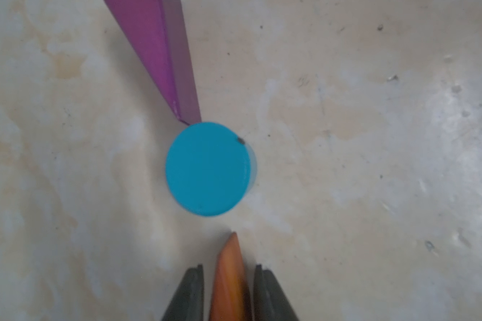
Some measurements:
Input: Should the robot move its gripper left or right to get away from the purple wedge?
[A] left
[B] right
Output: B
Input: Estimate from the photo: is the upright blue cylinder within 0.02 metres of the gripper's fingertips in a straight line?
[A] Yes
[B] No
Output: B
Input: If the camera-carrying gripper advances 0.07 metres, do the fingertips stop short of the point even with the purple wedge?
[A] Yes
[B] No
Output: B
